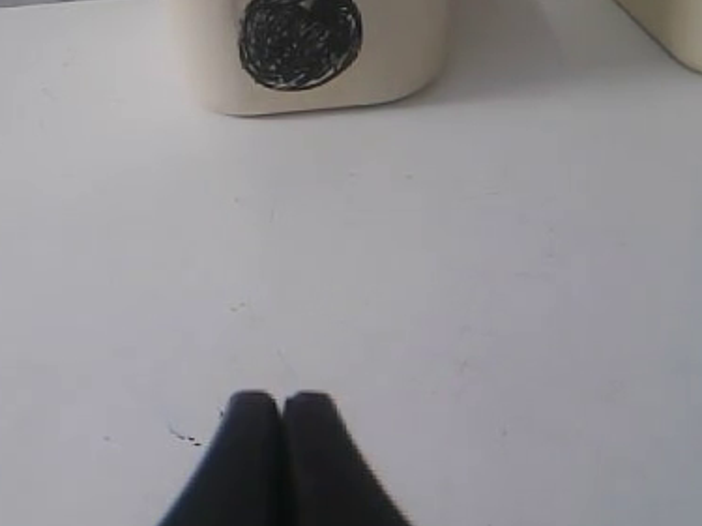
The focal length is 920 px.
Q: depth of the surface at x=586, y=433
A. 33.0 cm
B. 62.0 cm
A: A
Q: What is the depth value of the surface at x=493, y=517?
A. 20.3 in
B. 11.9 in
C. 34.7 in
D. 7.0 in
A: B
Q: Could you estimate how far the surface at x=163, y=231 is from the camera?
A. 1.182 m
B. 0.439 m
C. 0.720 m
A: B
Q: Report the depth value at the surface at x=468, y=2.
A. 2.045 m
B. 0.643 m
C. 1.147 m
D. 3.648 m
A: B
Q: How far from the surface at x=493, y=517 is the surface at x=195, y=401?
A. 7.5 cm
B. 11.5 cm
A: B
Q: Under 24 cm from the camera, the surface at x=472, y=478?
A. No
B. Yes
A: A
